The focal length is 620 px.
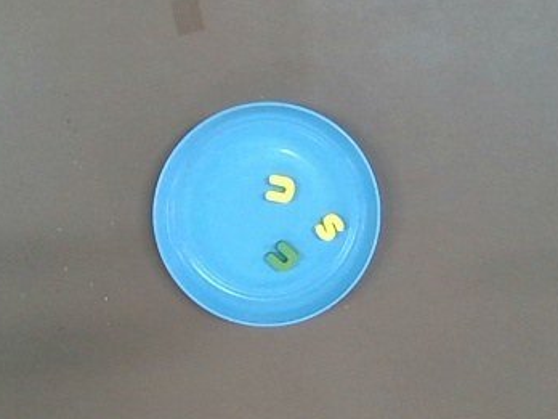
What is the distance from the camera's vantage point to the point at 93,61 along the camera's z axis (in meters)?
0.536

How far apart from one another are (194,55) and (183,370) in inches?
11.39

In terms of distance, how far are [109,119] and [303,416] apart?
0.332m

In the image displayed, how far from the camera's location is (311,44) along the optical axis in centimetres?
54.6

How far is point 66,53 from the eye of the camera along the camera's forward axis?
53.3 centimetres

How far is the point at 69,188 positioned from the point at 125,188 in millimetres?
50

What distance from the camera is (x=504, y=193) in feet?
1.894

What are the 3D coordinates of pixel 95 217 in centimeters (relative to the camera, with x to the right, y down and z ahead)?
(-16.6, 0.7, 55.6)

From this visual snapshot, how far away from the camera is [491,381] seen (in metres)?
0.605

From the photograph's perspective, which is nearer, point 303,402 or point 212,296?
point 212,296

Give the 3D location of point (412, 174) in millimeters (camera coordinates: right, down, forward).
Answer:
(121, -32, 569)

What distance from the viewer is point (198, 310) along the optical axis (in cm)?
57.5

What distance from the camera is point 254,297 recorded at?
1.854 ft

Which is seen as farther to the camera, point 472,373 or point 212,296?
point 472,373

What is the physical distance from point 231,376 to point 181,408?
2.26 inches

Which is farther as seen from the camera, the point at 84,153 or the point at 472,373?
the point at 472,373

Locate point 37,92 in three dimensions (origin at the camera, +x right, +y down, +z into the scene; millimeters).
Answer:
(-212, -103, 536)

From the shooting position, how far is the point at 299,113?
0.536 metres

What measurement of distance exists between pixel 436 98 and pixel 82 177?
32.5cm

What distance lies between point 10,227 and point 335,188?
29.6 centimetres

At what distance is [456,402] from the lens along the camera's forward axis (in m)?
0.606
